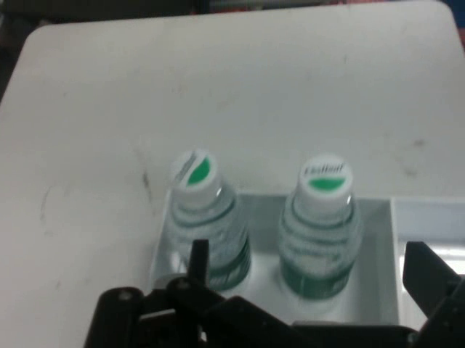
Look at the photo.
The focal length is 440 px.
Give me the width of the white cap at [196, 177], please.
3 cm
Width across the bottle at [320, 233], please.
6 cm
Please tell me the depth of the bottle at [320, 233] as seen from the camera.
29 cm
